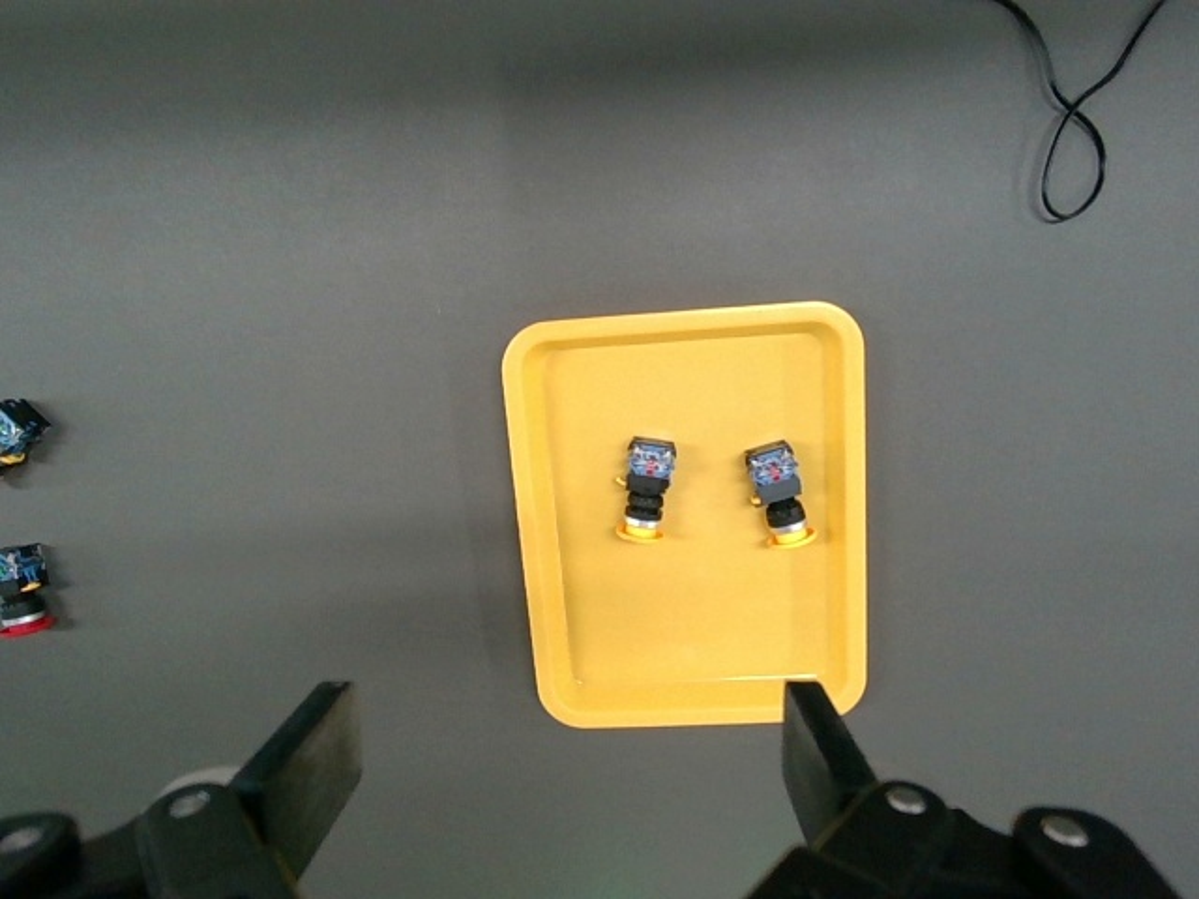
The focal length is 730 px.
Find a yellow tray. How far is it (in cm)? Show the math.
Pixel: (684, 628)
Endpoints: (679, 313), (709, 722)
Size in the image = sqrt((709 - 679)^2 + (722 - 313)^2) = 410 px
Physical size ≈ 33.0 cm
Depth = focal length * physical size / size in the image = 730 * 33.0 / 410 = 58.8 cm
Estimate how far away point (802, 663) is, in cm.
60.3
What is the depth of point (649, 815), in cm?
64.7
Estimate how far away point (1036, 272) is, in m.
0.528
